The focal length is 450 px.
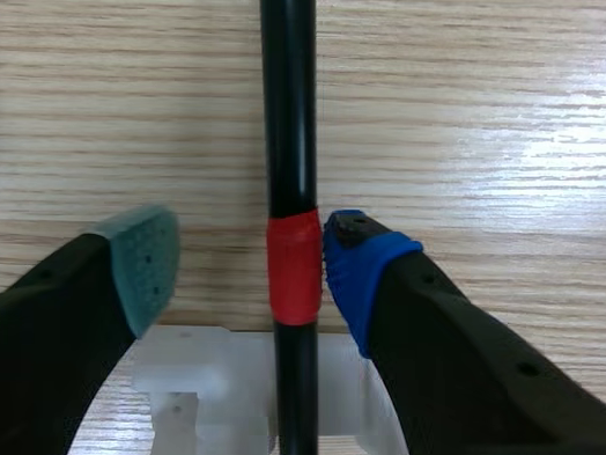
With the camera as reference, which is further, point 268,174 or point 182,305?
point 182,305

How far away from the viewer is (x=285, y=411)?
0.107 metres

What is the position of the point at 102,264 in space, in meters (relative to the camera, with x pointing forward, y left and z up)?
(0.078, 0.035, -0.006)

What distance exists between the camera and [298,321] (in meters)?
0.092

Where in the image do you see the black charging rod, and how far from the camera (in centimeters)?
(288,74), 7.6 centimeters

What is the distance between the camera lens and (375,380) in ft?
0.462

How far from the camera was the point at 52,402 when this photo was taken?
69mm

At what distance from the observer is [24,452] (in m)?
0.063

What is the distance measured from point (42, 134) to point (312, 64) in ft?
0.274

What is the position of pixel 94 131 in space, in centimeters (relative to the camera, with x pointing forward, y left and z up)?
(12.0, 5.6, 2.6)

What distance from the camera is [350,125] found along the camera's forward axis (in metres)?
0.123

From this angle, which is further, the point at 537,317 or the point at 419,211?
the point at 537,317

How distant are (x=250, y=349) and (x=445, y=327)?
0.309 feet

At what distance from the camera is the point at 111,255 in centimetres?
8.1

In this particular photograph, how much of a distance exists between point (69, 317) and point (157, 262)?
2.7 cm

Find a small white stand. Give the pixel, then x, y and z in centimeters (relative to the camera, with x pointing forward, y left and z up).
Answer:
(205,398), at (13.2, 2.8, -5.0)

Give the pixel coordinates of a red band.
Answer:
[295,265]

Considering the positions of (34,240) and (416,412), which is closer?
(416,412)

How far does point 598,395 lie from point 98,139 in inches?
7.92

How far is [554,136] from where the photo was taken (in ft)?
0.420
